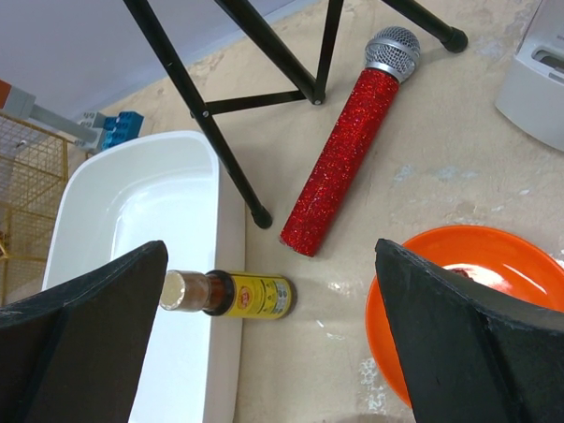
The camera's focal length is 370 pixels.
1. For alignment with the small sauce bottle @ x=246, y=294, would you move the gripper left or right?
left
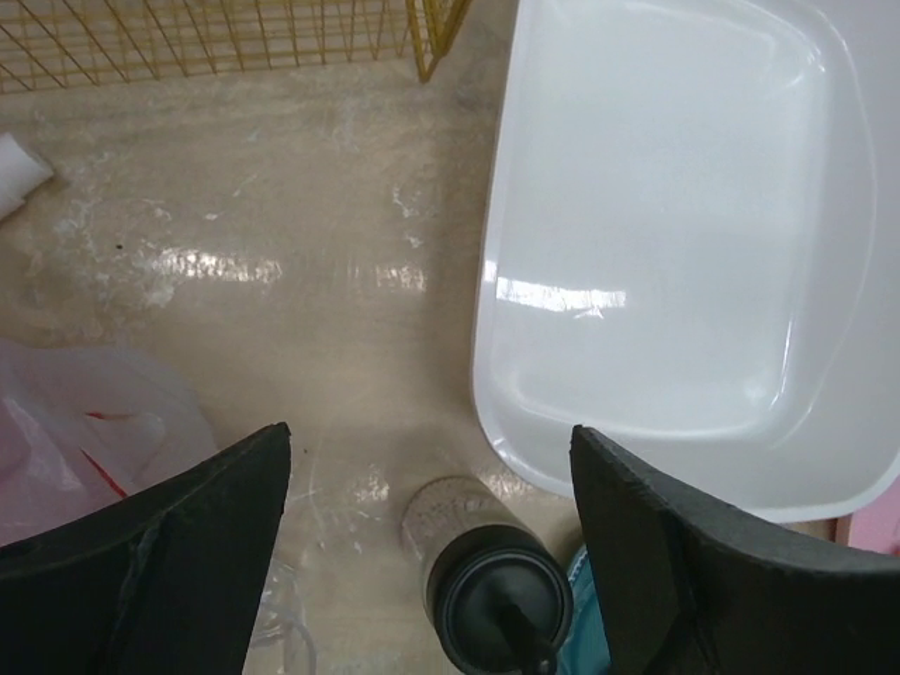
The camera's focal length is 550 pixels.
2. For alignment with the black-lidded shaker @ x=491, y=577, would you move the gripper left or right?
right
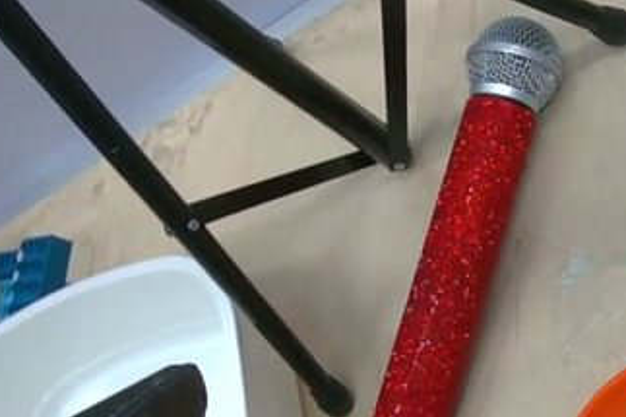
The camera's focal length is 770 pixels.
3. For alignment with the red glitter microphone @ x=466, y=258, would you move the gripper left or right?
right
